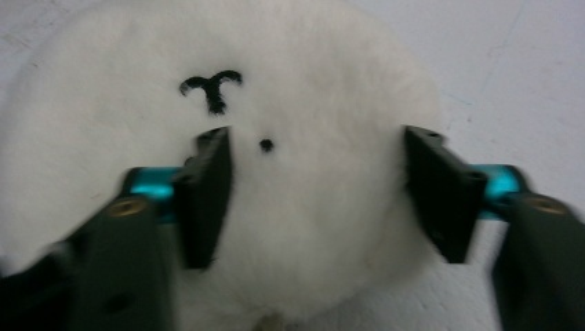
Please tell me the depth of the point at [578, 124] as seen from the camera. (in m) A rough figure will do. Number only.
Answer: 0.12
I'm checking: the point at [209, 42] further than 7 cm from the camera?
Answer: yes
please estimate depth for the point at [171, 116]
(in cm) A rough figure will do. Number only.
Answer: 12
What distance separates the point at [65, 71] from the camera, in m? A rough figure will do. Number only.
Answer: 0.13
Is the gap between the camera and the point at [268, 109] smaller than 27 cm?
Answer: yes
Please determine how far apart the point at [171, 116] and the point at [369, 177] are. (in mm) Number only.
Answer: 77
